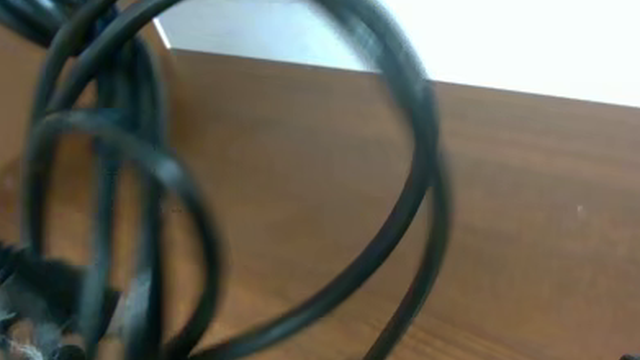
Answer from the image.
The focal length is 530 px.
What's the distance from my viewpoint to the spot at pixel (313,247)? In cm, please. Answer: 61
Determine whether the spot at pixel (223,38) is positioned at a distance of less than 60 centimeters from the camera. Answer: No.
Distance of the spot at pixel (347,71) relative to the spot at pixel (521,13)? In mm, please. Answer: 319
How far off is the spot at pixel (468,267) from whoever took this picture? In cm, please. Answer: 53
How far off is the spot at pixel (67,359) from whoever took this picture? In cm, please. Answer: 9
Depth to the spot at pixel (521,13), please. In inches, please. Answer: 26
